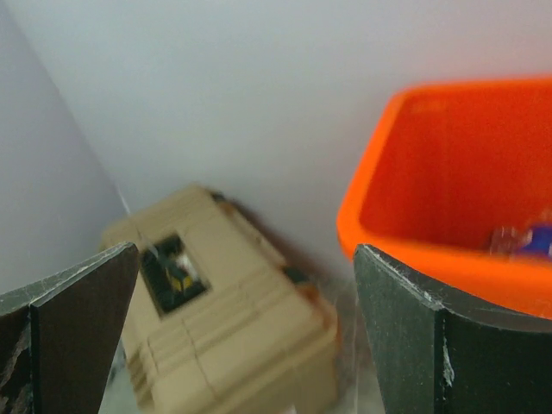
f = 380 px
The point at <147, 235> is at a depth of 624 mm.
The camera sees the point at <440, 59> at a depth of 457 mm.
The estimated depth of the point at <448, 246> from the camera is 573 mm.
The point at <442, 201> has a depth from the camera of 534 mm.
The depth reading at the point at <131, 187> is 858 mm.
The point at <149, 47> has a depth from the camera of 601 mm.
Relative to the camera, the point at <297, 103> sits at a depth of 563 mm.
